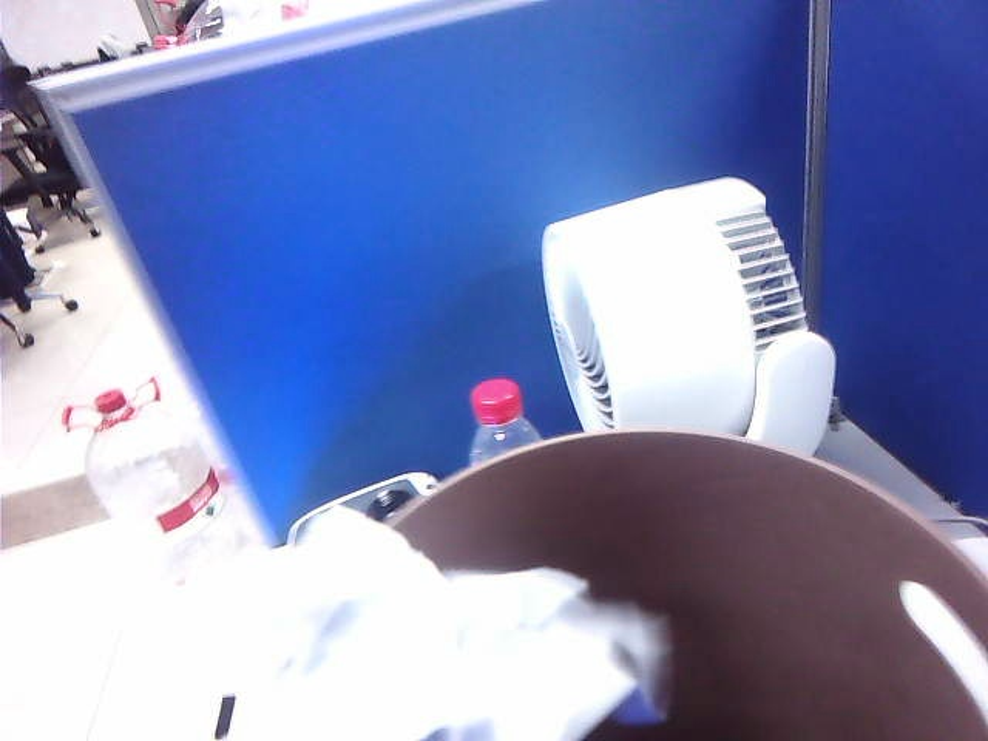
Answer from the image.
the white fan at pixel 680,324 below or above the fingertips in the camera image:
above
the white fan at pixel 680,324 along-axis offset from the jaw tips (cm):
33.3
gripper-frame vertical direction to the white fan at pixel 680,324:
down
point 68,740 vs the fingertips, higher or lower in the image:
lower
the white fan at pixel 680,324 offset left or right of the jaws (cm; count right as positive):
11.4
